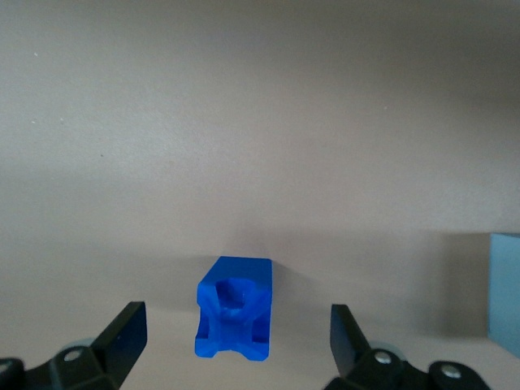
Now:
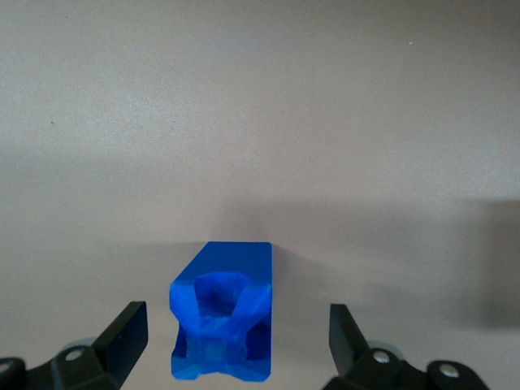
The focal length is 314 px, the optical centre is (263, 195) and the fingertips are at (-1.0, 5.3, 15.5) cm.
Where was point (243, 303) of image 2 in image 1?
[251, 300]
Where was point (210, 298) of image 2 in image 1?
[225, 296]
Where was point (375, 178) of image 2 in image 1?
[356, 211]
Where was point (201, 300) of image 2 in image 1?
[220, 296]
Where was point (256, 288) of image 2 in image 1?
[261, 289]
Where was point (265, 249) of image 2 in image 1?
[267, 263]
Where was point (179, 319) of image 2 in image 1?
[202, 310]
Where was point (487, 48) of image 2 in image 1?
[445, 114]
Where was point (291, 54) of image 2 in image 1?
[292, 111]
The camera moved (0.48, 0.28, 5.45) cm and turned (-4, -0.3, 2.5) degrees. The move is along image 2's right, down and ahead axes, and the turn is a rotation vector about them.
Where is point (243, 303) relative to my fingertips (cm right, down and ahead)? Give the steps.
Match in image 1: (251, 300)
Lens distortion: small
With the camera's turn undone = (251, 300) rotated by (4, 0.3, -2.5) degrees = (257, 277)
Disparity in y = 277 - 303 = -26 px
Pixels from centre = 277 - 195 = 82 px
Depth = (focal length * move down - pixels from centre * move ahead) / disparity = (314 * 0.28 - 82 * 5.45) / (-26) = (87.92 - 446.9) / (-26) = -358.98 / (-26) = 13.8 cm
Right of the camera = (x - centre x) * depth / focal length = (243 - 263) * 13.8 / 314 = -0.9 cm
Down from the camera = (y - centre y) * depth / focal length = (303 - 195) * 13.8 / 314 = 4.7 cm
From the fingertips = (right, down, depth) - fingertips = (-0.9, 4.7, 13.8) - (-1.0, 5.3, 15.5) = (0.1, -0.6, -1.7) cm
Is that point where the fingertips would close? yes
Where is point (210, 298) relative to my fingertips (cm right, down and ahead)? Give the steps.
Match in image 1: (225, 296)
Lens distortion: small
With the camera's turn undone = (225, 296) rotated by (4, 0.3, -2.5) degrees = (231, 274)
Disparity in y = 274 - 298 = -24 px
Pixels from centre = 274 - 195 = 79 px
Depth = (focal length * move down - pixels from centre * move ahead) / disparity = (314 * 0.28 - 79 * 5.45) / (-24) = (87.92 - 430.55) / (-24) = -342.63 / (-24) = 14.3 cm
Right of the camera = (x - centre x) * depth / focal length = (210 - 263) * 14.3 / 314 = -2.4 cm
Down from the camera = (y - centre y) * depth / focal length = (298 - 195) * 14.3 / 314 = 4.7 cm
From the fingertips = (right, down, depth) - fingertips = (-2.4, 4.7, 14.3) - (-1.0, 5.3, 15.5) = (-1.4, -0.6, -1.2) cm
Is that point where the fingertips would close? yes
